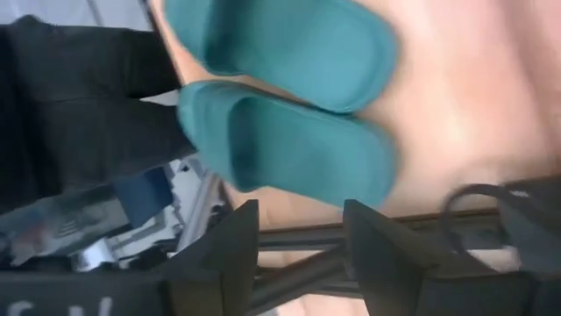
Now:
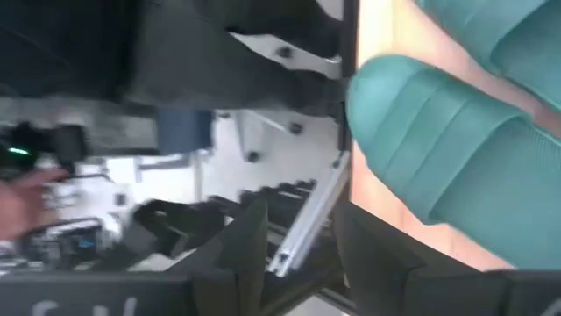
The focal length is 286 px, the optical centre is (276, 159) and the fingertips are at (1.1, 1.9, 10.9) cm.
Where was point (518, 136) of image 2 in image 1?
[260, 110]
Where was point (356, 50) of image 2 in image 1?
[180, 85]
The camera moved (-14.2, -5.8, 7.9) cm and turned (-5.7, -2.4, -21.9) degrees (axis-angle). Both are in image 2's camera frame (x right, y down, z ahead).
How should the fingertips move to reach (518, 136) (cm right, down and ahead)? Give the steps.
Same point in image 1: (260, 110)
Lens distortion: small
Without the rotation = (260, 110) rotated by (5.7, 2.4, 21.9) degrees = (297, 81)
Disparity in x = 297 - 518 = -221 px
Pixels from centre = 297 - 276 = 21 px
Depth = (focal length * move right - pixels from centre * move ahead) / disparity = (286 * (-14.2) - 21 * 7.9) / (-221) = (-4061.2 - 165.9) / (-221) = -4227.1 / (-221) = 19.1 cm
Right of the camera: about 16.4 cm
Down from the camera: about -1.5 cm
Offset = (right, down, depth) - fingertips = (16.4, -1.5, 19.1) - (1.1, 1.9, 10.9) = (15.3, -3.4, 8.2) cm
Between the fingers? no
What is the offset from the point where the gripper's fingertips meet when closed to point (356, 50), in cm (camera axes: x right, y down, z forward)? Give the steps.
Same point in image 1: (180, 85)
Lens distortion: small
Without the rotation = (180, 85) rotated by (5.7, 2.4, 21.9) degrees = (230, 26)
Disparity in x = 230 - 356 = -126 px
Pixels from centre = 230 - 276 = -46 px
Depth = (focal length * move right - pixels from centre * move ahead) / disparity = (286 * (-14.2) - (-46) * 7.9) / (-126) = (-4061.2 - (-363.4)) / (-126) = -3697.8 / (-126) = 29.3 cm
Right of the camera = (x - centre x) * depth / focal length = (356 - 276) * 29.3 / 286 = 8.2 cm
Down from the camera = (y - centre y) * depth / focal length = (50 - 159) * 29.3 / 286 = -11.2 cm
Offset = (right, down, depth) - fingertips = (8.2, -11.2, 29.3) - (1.1, 1.9, 10.9) = (7.1, -13.1, 18.4) cm
Between the fingers? no
